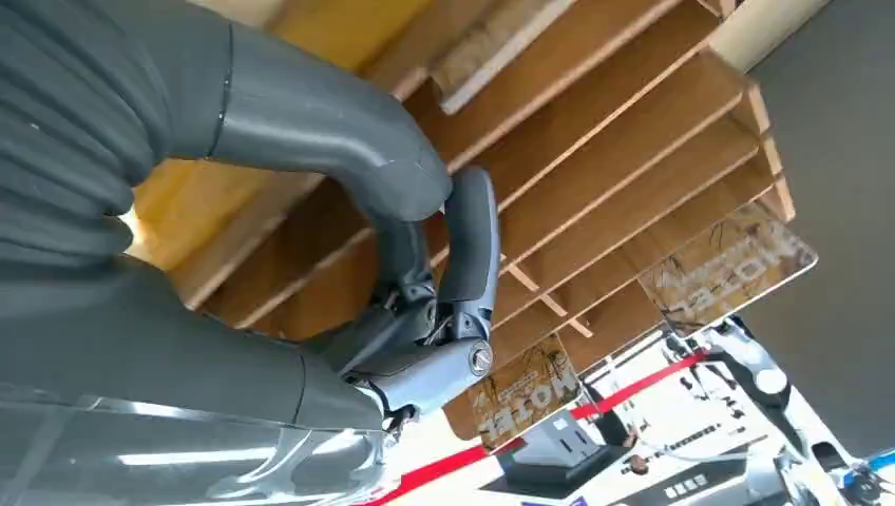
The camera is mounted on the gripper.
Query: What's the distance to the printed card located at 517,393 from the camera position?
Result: approx. 217 millimeters
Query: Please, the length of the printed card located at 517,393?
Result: approx. 56 millimeters
